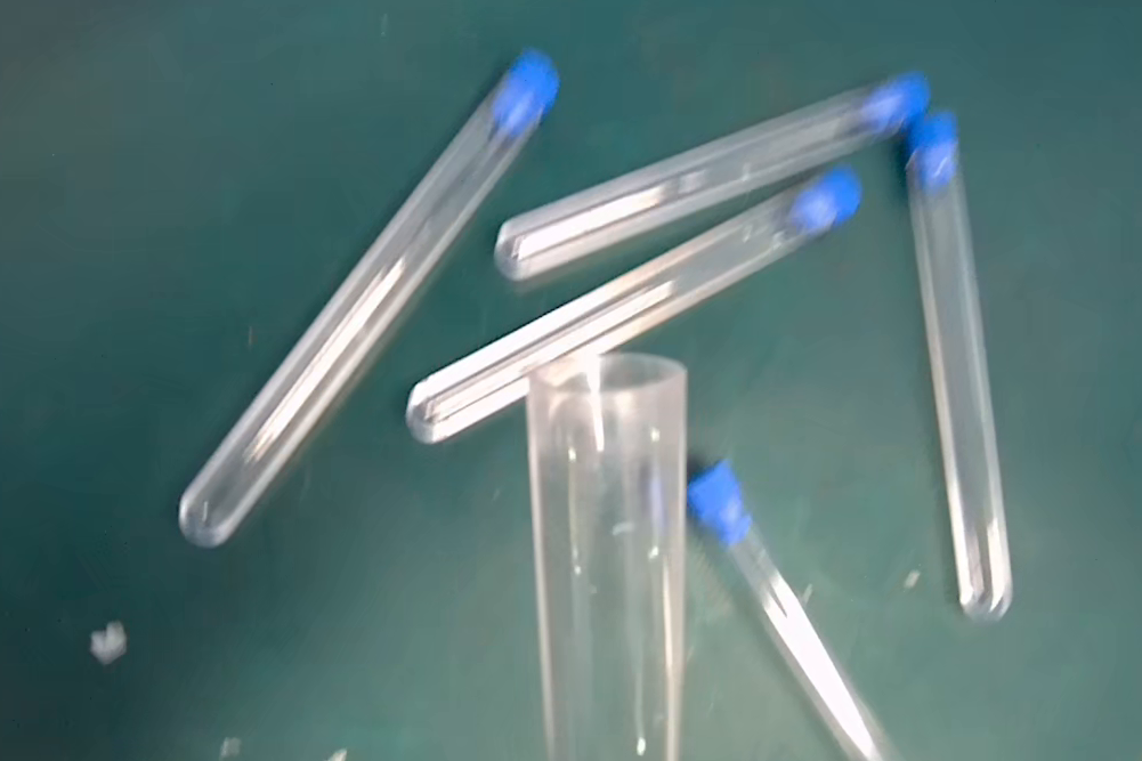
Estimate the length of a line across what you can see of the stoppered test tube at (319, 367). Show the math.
Physical size ≈ 16.3 cm
Edge pixels: (189, 539), (551, 63)
Size in the image = √((551 - 189)² + (539 - 63)²) = 598 px
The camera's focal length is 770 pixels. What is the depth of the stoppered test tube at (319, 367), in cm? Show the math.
Depth = focal length × physical size / size in the image = 770 × 16.3 / 598 = 21.0 cm
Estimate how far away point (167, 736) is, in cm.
19.0
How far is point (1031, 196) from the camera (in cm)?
28.5
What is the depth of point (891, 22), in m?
0.28
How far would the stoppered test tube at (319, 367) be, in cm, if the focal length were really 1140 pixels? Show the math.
Depth = focal length × physical size / size in the image = 1140 × 16.3 / 598 = 31.1 cm
